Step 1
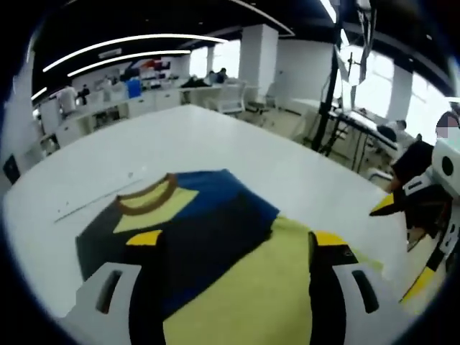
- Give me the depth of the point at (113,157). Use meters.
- Approx. 0.34m.
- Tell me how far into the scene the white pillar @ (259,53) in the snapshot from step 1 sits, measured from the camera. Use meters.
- Approx. 3.10m.
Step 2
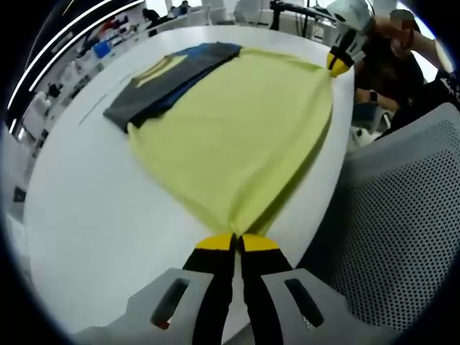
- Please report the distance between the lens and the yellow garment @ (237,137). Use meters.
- Approx. 0.17m.
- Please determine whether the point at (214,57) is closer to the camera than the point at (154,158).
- Nope.
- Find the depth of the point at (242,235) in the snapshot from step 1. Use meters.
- Approx. 0.20m.
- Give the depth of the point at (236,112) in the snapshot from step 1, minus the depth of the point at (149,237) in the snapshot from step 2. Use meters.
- 2.20m.
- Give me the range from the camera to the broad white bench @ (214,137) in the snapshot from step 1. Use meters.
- Approx. 0.48m.
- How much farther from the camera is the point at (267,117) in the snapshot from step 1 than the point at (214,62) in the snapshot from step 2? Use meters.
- 3.35m.
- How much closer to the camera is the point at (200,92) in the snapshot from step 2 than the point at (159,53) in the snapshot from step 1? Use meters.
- 3.78m.
